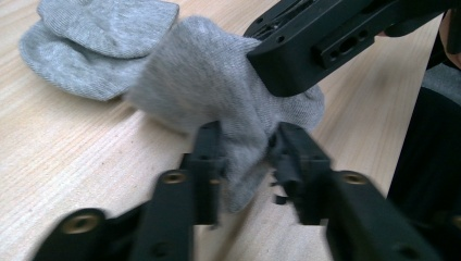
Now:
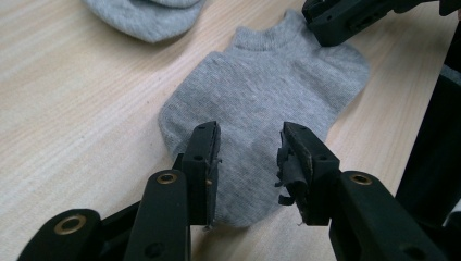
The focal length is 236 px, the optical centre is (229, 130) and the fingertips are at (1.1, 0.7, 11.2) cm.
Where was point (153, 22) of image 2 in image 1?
[105, 80]
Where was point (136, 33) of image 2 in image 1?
[86, 94]
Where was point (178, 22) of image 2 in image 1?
[135, 73]
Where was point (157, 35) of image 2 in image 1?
[108, 93]
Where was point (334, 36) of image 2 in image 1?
[294, 75]
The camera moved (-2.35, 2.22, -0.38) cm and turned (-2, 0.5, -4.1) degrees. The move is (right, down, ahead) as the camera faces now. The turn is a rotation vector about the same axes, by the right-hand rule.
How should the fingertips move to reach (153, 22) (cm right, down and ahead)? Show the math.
Match in image 1: (105, 80)
Lens distortion: small
Without the rotation = (105, 80) rotated by (2, -0.5, 4.1) degrees = (106, 62)
Parallax in x = 106 - 153 = -47 px
Pixels from centre = 106 - 229 = -123 px
Depth = (focal length * move right - pixels from centre * move ahead) / parallax = (236 * (-2.35) - (-123) * (-0.38)) / (-47) = (-554.6 - 46.74) / (-47) = -601.34 / (-47) = 12.8 cm
Right of the camera = (x - centre x) * depth / focal length = (153 - 229) * 12.8 / 236 = -4.1 cm
Down from the camera = (y - centre y) * depth / focal length = (22 - 130) * 12.8 / 236 = -5.9 cm
From the fingertips = (right, down, depth) - fingertips = (-4.1, -5.9, 12.8) - (1.1, 0.7, 11.2) = (-5.2, -6.6, 1.6) cm
Would closing now pinch that exact spot? no
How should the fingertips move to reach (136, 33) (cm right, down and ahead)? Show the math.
Match in image 1: (86, 94)
Lens distortion: small
Without the rotation = (86, 94) rotated by (2, -0.5, 4.1) degrees = (85, 75)
Parallax in x = 85 - 136 = -51 px
Pixels from centre = 85 - 229 = -144 px
Depth = (focal length * move right - pixels from centre * move ahead) / parallax = (236 * (-2.35) - (-144) * (-0.38)) / (-51) = (-554.6 - 54.72) / (-51) = -609.32 / (-51) = 11.9 cm
Right of the camera = (x - centre x) * depth / focal length = (136 - 229) * 11.9 / 236 = -4.7 cm
Down from the camera = (y - centre y) * depth / focal length = (33 - 130) * 11.9 / 236 = -4.9 cm
From the fingertips = (right, down, depth) - fingertips = (-4.7, -4.9, 11.9) - (1.1, 0.7, 11.2) = (-5.8, -5.6, 0.7) cm
Would closing now pinch that exact spot? no
